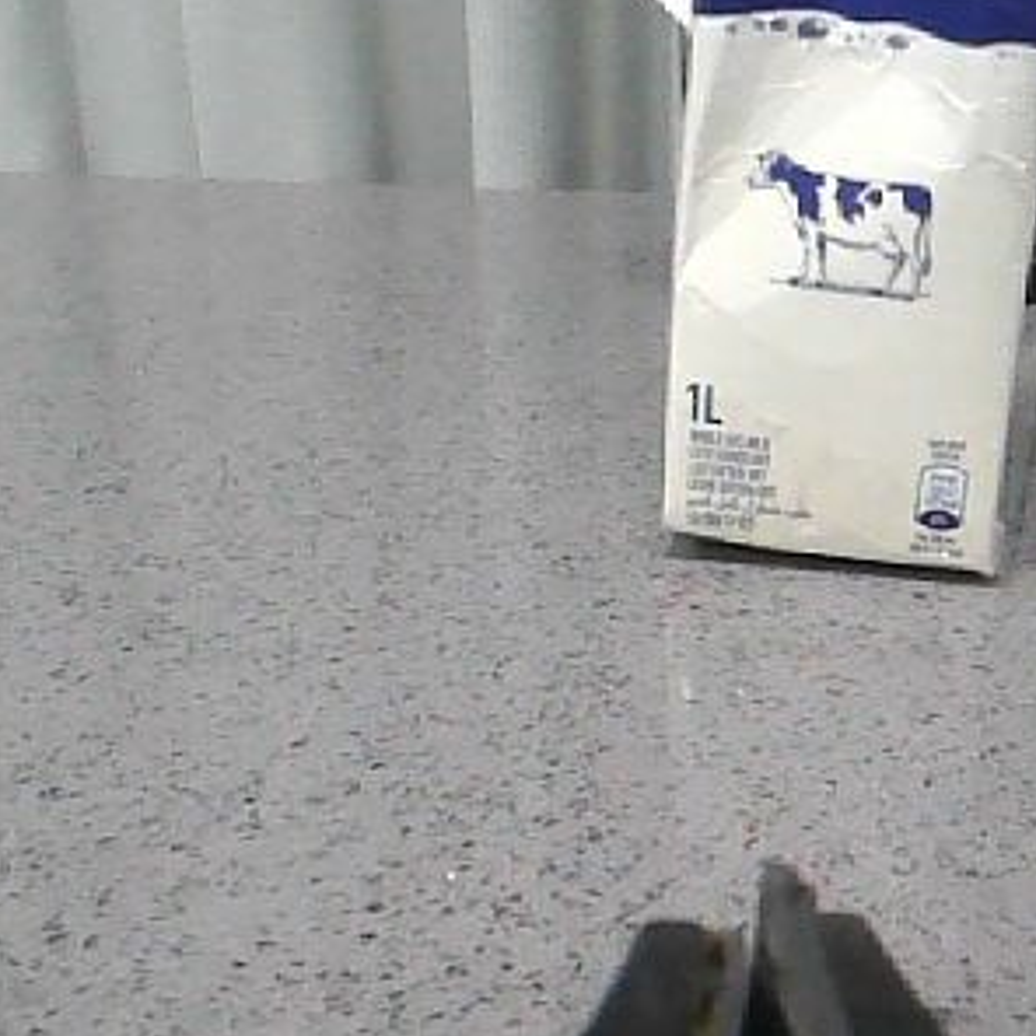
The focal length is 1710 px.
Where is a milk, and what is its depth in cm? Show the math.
Pixel: (876, 8)
Endpoints: (679, 183), (1034, 223)
Apparent size = sqrt((1034 - 679)^2 + (223 - 183)^2) = 357 px
Real size: about 7.1 cm
Depth = focal length * real size / apparent size = 1710 * 7.1 / 357 = 34.0 cm
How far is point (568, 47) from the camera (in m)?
0.728
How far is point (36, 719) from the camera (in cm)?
31.1
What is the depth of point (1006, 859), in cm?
27.3
